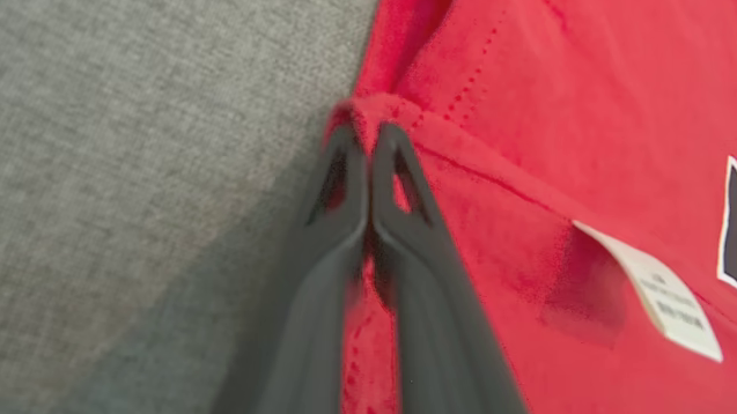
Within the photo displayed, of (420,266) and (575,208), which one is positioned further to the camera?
(575,208)

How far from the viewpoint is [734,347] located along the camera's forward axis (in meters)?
0.19

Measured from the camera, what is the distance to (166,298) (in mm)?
88

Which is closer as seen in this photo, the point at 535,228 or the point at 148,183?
the point at 148,183

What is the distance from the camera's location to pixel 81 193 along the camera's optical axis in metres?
0.08

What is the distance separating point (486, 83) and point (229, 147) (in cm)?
6.1

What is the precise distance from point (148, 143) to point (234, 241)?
0.02 metres

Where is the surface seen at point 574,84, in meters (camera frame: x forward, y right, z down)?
(0.146, 0.054, -0.032)

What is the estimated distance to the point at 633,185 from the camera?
16.2cm

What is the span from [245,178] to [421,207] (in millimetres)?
29

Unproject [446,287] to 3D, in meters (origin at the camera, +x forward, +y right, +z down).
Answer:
(0.073, 0.010, 0.010)

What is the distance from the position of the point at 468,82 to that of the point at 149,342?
0.261 feet

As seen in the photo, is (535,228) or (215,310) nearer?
(215,310)

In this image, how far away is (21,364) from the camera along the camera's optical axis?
77 millimetres

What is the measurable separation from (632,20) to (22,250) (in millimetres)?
168

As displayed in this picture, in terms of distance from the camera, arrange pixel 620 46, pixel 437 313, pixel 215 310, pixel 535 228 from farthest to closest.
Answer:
pixel 620 46, pixel 535 228, pixel 215 310, pixel 437 313

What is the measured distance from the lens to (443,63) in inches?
4.56

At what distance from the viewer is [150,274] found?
86 mm

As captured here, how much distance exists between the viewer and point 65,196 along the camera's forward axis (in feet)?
0.26

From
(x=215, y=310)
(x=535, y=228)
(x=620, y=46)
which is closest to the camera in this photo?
(x=215, y=310)

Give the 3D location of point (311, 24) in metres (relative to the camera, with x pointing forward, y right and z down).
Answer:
(0.099, -0.010, -0.033)

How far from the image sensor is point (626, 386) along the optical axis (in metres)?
0.15
